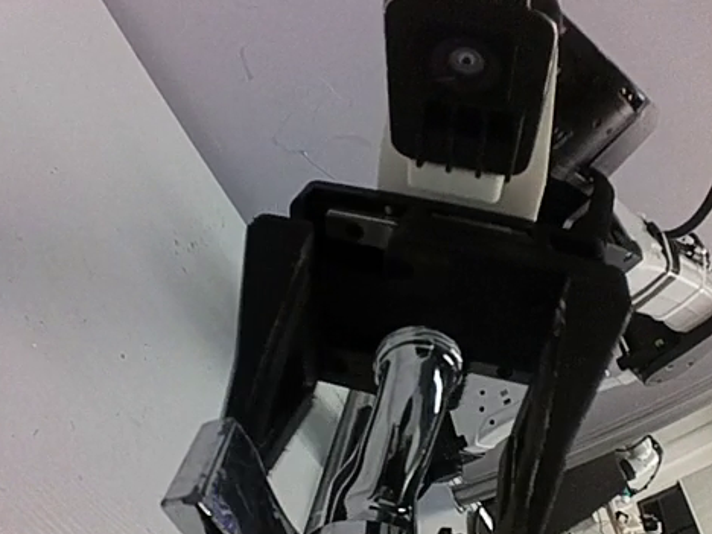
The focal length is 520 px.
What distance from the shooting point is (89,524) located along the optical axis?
285 millimetres

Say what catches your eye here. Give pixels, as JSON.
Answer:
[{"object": "chrome faucet", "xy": [400, 423]}]

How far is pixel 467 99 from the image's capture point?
0.11 m

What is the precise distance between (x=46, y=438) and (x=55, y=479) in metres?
0.03

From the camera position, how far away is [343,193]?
0.538ft

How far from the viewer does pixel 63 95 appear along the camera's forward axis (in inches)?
17.89

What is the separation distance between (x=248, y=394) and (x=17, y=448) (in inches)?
10.19

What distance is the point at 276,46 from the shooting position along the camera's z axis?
0.62m

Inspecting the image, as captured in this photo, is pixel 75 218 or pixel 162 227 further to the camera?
pixel 162 227

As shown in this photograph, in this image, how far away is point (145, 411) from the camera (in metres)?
0.38

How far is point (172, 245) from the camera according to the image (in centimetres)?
51.6

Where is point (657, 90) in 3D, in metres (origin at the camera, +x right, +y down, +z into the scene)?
(0.377, -0.226, 0.550)

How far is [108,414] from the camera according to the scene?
0.35m

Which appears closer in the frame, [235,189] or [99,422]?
[99,422]

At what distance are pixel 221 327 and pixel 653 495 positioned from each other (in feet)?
21.50

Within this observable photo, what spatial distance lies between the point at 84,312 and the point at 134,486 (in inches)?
5.57

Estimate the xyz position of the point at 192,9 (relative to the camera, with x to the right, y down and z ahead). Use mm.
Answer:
(-218, -345, 613)

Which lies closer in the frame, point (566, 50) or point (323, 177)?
point (566, 50)
